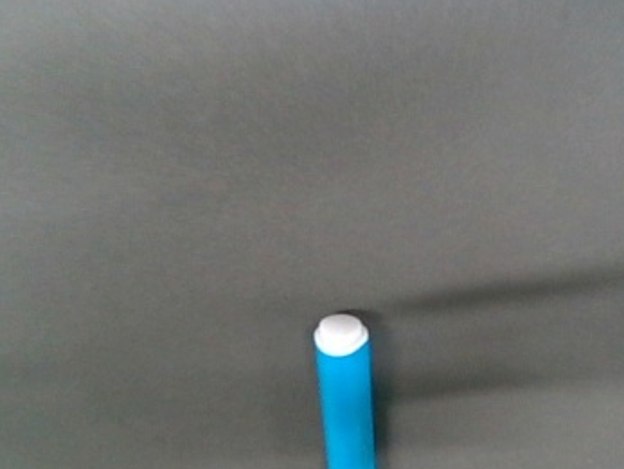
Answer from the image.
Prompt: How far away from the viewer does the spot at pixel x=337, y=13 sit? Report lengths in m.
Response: The camera is 0.158 m from the spot at pixel x=337, y=13.

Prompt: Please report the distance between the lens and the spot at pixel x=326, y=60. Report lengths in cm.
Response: The camera is 16.3 cm from the spot at pixel x=326, y=60.

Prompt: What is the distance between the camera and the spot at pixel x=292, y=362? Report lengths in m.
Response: I'd say 0.205 m.

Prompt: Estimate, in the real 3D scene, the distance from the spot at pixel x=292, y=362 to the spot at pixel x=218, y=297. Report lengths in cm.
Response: It's about 2.9 cm.

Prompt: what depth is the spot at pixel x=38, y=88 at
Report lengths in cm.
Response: 18.0 cm.

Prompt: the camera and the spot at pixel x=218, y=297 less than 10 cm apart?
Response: No

